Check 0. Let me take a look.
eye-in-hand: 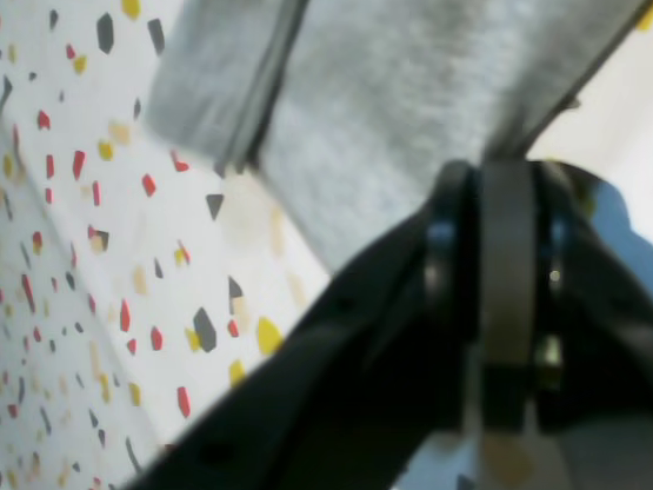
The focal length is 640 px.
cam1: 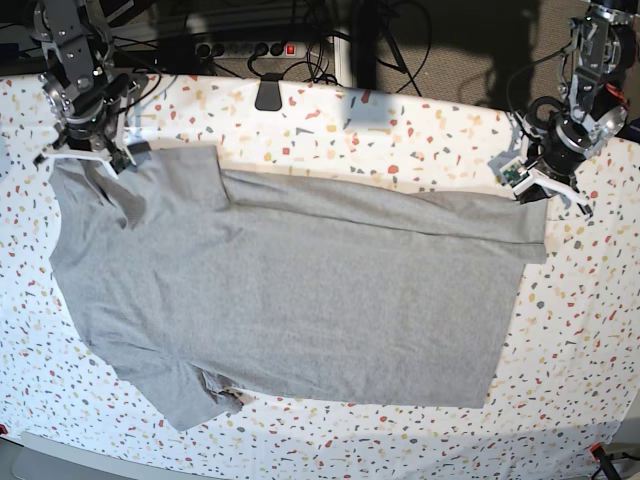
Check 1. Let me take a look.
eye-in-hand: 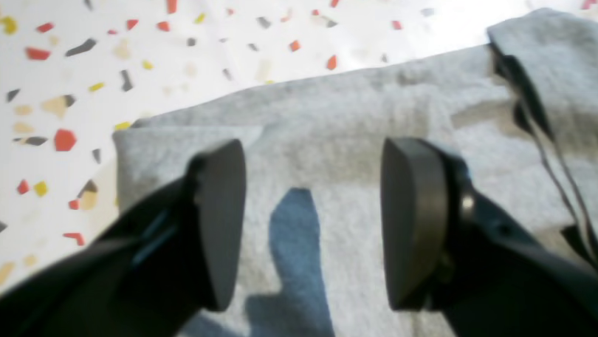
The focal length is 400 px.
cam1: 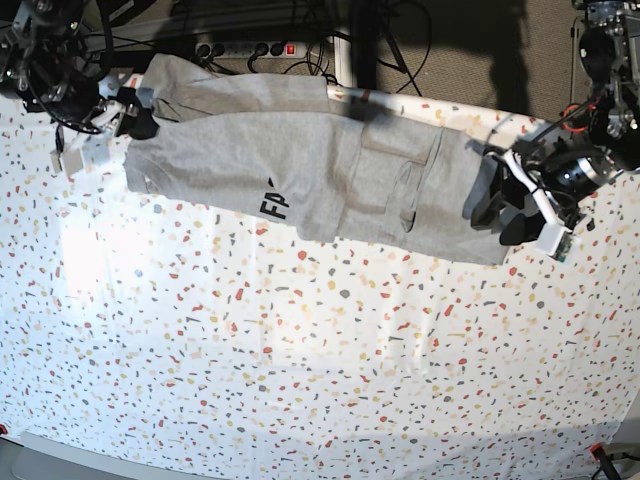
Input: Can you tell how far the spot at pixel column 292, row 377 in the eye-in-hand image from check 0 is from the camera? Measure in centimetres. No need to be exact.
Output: Depth: 8 cm.
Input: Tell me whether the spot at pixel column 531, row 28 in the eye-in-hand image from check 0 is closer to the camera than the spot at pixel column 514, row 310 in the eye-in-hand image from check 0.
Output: No.
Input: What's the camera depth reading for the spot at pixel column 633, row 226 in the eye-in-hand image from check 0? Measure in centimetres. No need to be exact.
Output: 11 cm from the camera.
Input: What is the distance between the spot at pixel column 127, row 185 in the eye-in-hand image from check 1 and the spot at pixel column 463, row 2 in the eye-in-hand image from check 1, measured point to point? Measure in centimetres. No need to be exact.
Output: Approximately 24 cm.
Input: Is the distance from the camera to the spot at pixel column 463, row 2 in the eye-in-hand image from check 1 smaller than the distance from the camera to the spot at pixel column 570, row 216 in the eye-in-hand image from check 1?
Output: No.
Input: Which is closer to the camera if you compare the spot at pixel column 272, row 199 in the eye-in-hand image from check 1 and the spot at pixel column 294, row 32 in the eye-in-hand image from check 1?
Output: The nearer one is the spot at pixel column 272, row 199 in the eye-in-hand image from check 1.
